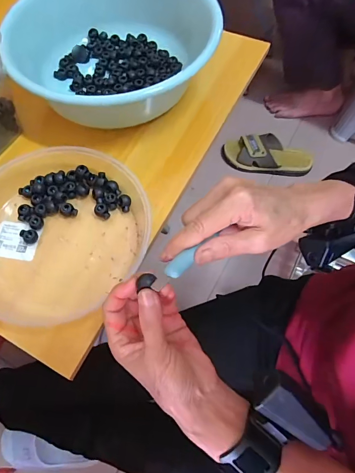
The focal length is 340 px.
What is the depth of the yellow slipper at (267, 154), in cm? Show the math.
Edge pixels: (221, 149), (313, 158)
Physical span across the view ≈ 28.5 cm
Apparent span = √((313 − 221)² + (158 − 149)²) = 92 px
Distance from the camera = focal length × physical span / apparent span = 340 × 28.5 / 92 = 105.3 cm
